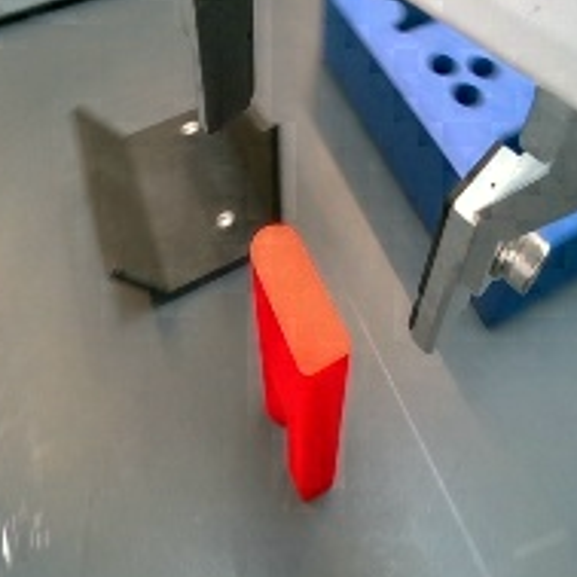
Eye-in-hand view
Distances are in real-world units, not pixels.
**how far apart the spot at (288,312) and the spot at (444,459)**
0.129 meters

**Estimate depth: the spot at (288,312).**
0.171 meters

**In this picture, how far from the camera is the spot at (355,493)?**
0.243 meters

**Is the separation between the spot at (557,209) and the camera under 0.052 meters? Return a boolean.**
false

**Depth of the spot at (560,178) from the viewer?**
0.093 meters

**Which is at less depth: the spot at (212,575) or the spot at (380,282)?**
the spot at (212,575)

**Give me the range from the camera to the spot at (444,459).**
0.250 meters

